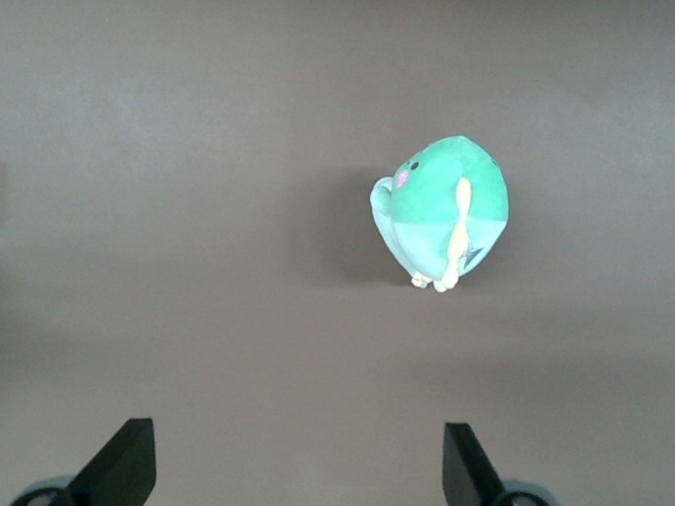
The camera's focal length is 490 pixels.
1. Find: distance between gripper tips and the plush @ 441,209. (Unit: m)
About 0.278 m.
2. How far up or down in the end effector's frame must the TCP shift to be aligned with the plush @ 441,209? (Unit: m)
Up by 0.069 m.
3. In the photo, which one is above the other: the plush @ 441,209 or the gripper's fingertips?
The plush @ 441,209.
